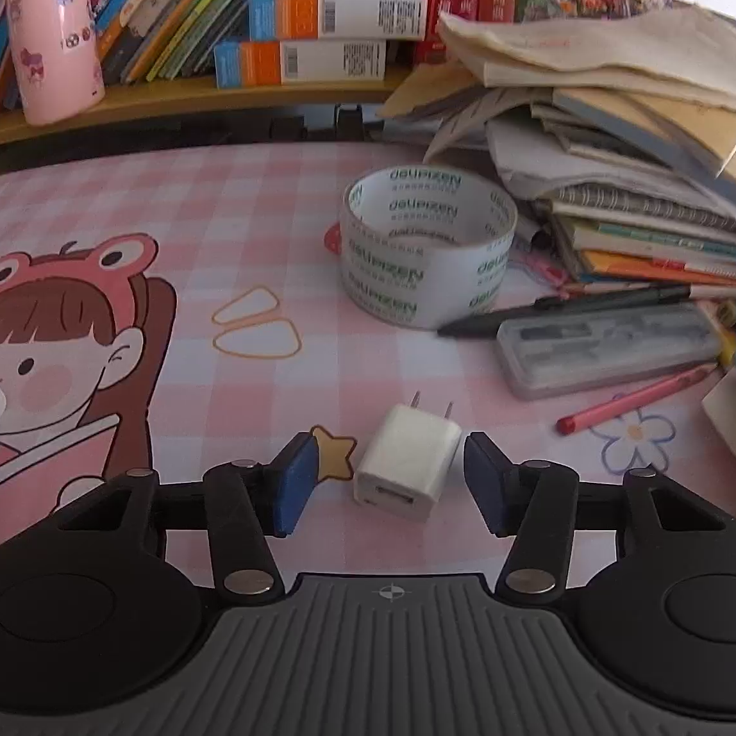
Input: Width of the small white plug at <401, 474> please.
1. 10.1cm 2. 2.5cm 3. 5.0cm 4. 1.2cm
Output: 2
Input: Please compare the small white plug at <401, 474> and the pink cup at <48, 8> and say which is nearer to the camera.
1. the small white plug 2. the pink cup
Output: 1
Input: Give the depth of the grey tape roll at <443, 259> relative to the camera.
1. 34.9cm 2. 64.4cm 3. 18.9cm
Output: 3
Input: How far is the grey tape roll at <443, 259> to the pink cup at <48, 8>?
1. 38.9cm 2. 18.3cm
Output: 1
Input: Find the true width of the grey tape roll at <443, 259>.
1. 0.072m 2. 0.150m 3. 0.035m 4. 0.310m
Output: 1
